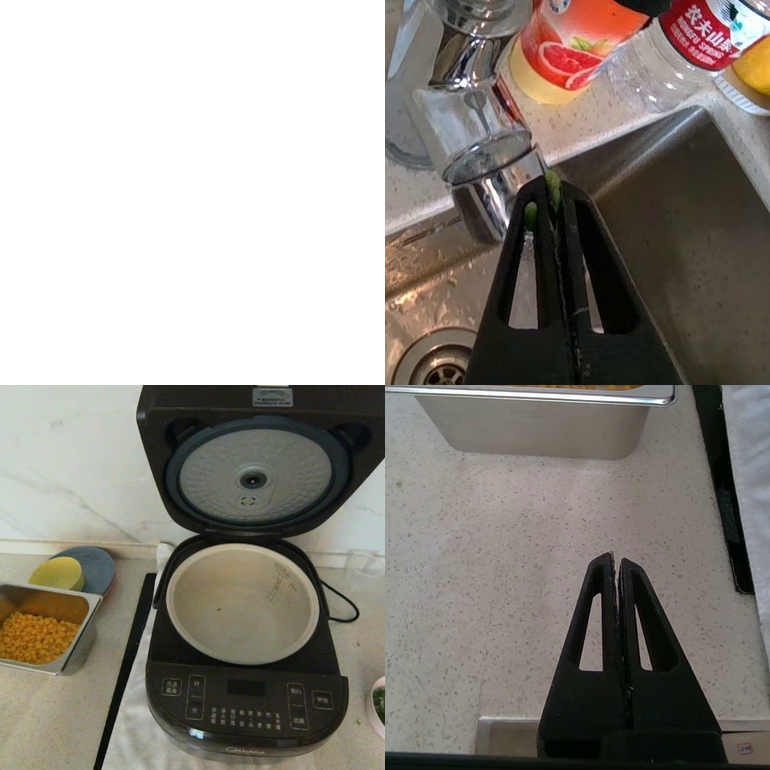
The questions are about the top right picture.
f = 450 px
1. Depth estimate for the faucet near (461, 102), please. [cm] Reply in plain English.
The faucet near (461, 102) sits 18.4 centimeters from the camera.
2. Which of these two is further from the camera: point (386, 316), point (679, 218)? Reply in plain English.
Of the two, point (386, 316) and point (679, 218), the farther is point (679, 218).
3. distance camera point (393, 184)
[cm] Reply in plain English.
In camera coordinates, point (393, 184) has a depth of 23.5 centimeters.
4. Not the pixel distance, the real one: how far is point (393, 184) from the faucet near (461, 102) in cm? Reply in plain English.
The segment joining point (393, 184) and the faucet near (461, 102) has a length of 8.0 centimeters.
